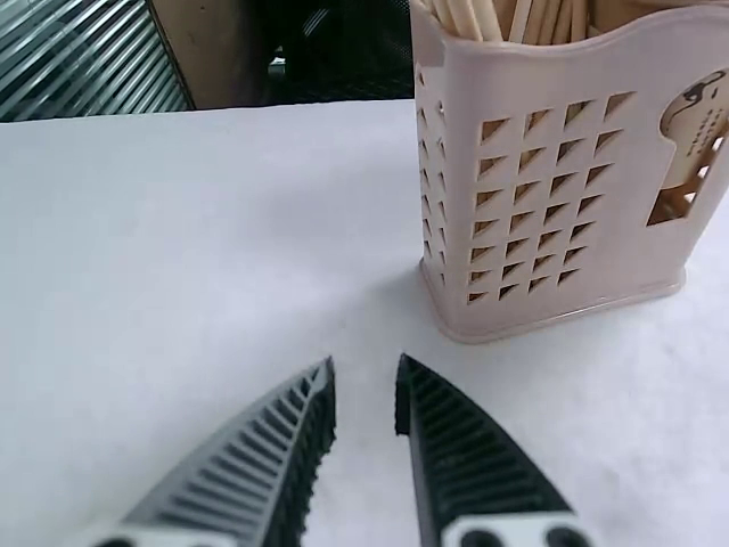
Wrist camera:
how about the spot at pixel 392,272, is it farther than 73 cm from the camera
no
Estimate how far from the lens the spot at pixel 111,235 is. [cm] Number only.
36.7
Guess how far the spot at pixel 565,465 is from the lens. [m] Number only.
0.218
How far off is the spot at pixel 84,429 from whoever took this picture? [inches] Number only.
10.3
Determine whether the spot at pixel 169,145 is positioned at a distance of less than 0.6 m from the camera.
yes
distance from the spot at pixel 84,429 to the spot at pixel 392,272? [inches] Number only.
7.2
